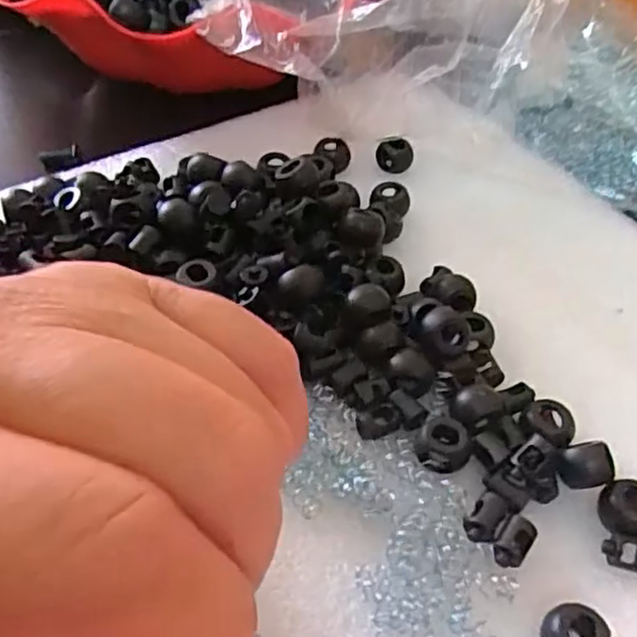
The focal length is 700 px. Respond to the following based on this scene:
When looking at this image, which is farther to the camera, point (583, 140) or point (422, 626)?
point (583, 140)

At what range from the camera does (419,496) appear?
0.695ft

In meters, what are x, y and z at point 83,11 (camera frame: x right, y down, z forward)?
(-0.105, -0.137, 0.314)

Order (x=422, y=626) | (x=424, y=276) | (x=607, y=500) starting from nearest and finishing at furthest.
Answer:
(x=422, y=626)
(x=607, y=500)
(x=424, y=276)

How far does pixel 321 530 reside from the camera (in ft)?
0.68

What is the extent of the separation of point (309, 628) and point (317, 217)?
0.15 metres

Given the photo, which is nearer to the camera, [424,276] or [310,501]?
[310,501]

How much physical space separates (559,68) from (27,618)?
341mm

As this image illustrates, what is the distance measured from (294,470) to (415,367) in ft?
0.18

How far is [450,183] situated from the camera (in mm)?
317

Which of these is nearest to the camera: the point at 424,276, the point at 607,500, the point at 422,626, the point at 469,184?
the point at 422,626

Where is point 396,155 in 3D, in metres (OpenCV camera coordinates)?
(0.037, -0.076, 0.326)

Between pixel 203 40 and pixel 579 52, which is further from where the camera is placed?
pixel 579 52

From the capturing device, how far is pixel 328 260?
0.850ft

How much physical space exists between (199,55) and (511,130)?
152 mm

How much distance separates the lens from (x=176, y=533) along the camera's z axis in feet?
0.27

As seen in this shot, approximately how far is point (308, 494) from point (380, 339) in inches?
2.36

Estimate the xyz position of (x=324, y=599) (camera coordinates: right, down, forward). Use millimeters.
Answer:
(2, 78, 193)

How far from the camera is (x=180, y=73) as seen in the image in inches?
13.37

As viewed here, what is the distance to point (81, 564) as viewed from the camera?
7.5 cm

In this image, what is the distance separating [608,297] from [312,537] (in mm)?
159

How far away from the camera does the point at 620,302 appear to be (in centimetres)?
28.0

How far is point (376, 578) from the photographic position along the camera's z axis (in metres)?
0.20
